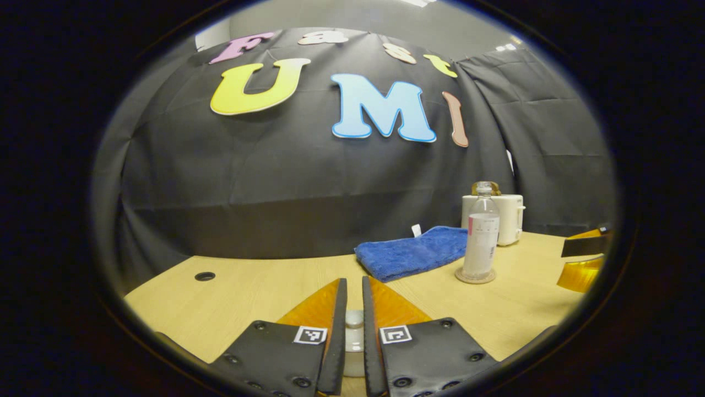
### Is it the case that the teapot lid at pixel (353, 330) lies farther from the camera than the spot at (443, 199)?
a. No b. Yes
a. No

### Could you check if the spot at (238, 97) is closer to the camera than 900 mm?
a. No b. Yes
b. Yes

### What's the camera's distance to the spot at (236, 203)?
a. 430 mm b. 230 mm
a. 430 mm

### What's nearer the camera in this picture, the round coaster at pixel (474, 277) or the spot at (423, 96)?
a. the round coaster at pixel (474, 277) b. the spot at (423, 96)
a. the round coaster at pixel (474, 277)

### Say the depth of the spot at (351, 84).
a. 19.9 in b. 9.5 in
a. 19.9 in

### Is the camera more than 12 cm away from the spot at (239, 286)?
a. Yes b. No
a. Yes

